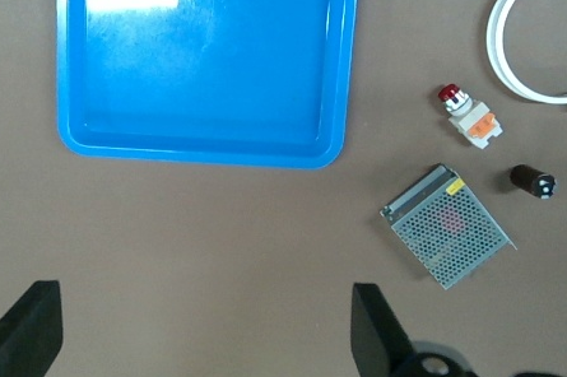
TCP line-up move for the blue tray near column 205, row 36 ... Left by 2.7 cm, then up by 12.8 cm.
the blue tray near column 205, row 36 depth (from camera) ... 58.1 cm.
